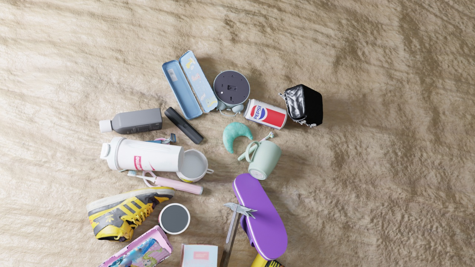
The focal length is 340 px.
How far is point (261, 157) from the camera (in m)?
1.013
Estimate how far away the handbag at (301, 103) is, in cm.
113.7
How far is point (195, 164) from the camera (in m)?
0.986
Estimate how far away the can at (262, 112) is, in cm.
112.1
